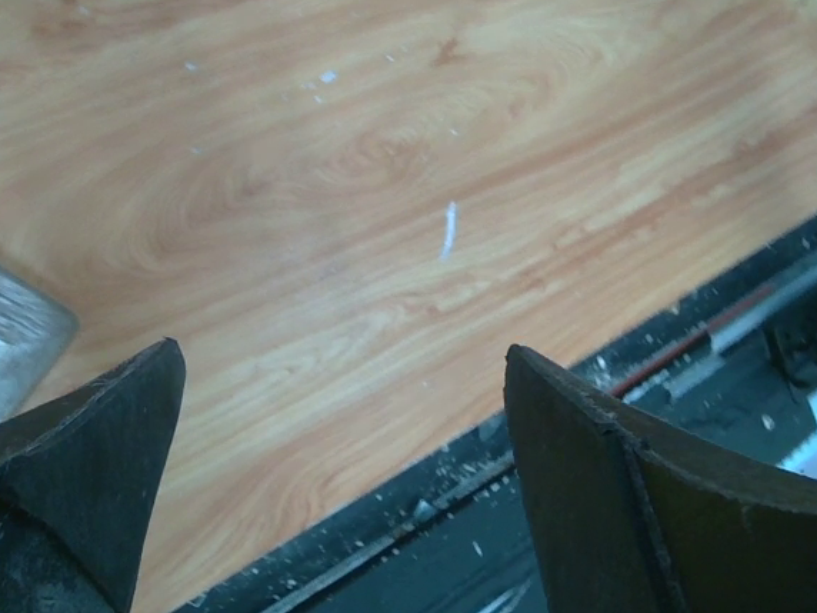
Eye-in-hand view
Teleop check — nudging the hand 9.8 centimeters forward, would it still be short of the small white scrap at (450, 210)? Yep
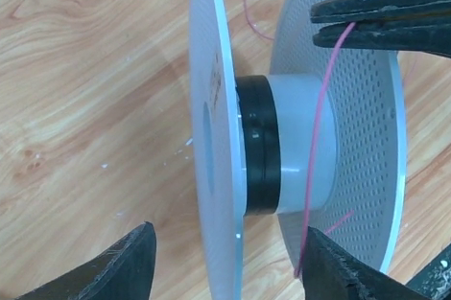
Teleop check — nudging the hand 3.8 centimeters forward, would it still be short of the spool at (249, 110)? Yep
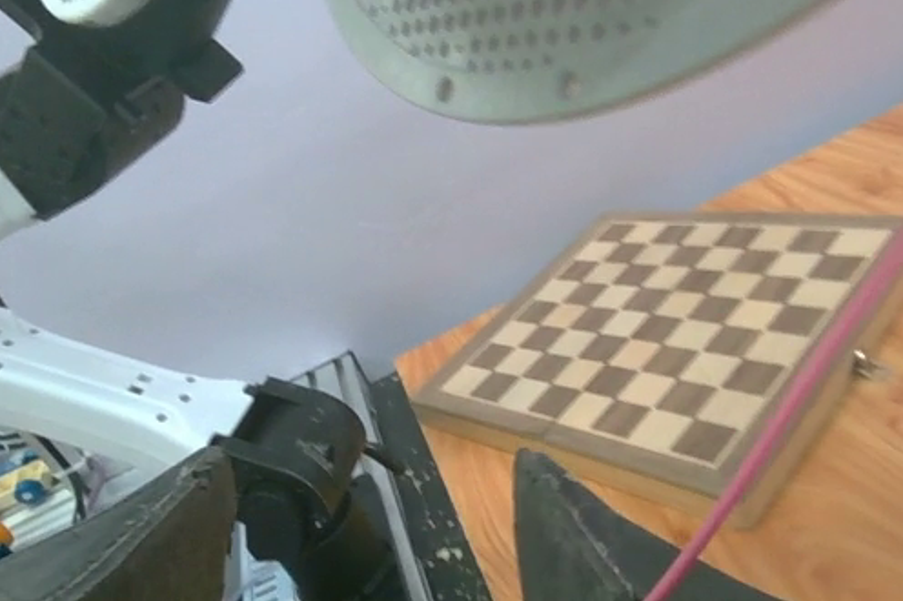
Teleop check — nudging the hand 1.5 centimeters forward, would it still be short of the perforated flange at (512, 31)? Yep
